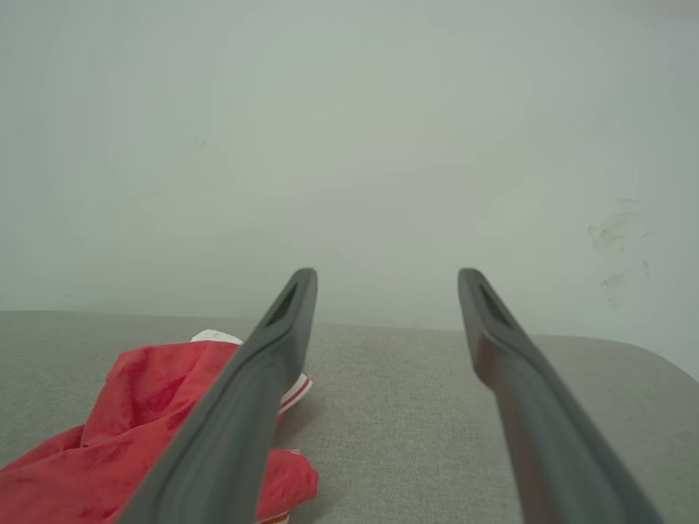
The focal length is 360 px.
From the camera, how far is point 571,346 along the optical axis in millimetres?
446

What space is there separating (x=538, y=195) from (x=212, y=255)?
2.025 ft

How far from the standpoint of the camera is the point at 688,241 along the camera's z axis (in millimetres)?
553

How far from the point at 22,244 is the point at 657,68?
125.0 centimetres

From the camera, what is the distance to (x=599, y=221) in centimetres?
57.1

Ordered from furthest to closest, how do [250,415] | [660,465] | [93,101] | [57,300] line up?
[57,300], [93,101], [660,465], [250,415]

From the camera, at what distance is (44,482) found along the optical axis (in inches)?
8.02

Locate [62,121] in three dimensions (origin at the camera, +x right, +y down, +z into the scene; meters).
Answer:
(-0.538, -0.263, 0.687)

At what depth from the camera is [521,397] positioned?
0.065 metres

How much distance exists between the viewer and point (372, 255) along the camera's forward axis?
0.662 m

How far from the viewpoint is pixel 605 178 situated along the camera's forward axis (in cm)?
55.0

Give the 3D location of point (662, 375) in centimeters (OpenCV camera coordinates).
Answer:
(37.1, 13.5, 37.8)

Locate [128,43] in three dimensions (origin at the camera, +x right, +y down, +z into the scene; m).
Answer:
(-0.381, -0.378, 0.623)

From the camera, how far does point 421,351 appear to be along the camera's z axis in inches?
16.91

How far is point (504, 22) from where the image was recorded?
514mm

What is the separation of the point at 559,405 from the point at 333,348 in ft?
1.283

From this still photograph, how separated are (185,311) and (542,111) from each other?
77.5cm

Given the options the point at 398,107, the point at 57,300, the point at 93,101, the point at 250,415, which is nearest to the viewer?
the point at 250,415

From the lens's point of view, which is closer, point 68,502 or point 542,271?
point 68,502

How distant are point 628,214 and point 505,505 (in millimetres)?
550

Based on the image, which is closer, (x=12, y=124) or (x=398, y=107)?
(x=398, y=107)

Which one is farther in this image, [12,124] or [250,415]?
[12,124]

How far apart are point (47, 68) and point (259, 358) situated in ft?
2.858
